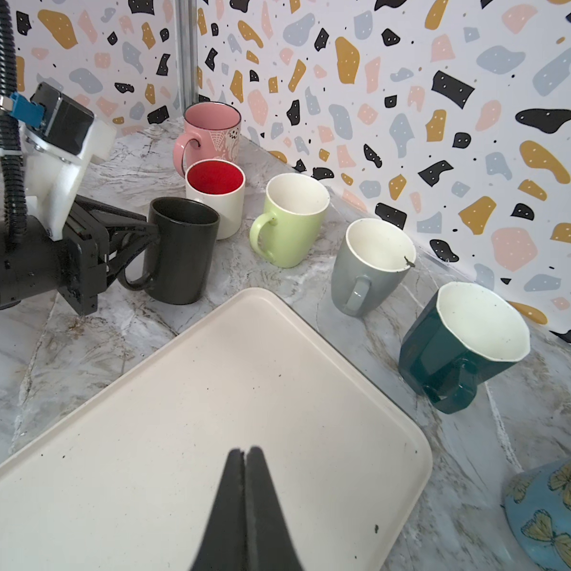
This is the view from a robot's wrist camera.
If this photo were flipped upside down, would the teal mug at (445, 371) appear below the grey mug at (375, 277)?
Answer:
no
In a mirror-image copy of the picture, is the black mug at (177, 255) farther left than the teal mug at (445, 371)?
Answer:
no
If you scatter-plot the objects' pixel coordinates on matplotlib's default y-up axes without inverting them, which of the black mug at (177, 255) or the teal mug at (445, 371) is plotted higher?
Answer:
the teal mug
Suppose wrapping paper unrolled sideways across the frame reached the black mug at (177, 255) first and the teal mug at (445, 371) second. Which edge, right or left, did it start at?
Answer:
left
